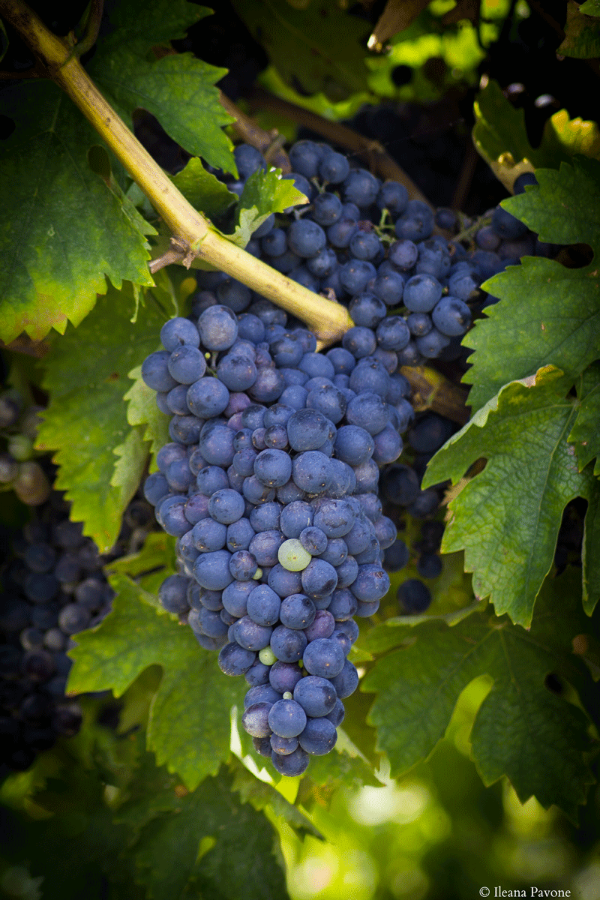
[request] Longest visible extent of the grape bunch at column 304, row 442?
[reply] 18.9 cm
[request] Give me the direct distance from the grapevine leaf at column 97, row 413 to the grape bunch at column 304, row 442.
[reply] 12.6 cm
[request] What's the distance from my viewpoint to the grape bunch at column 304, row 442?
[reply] 24.8 cm
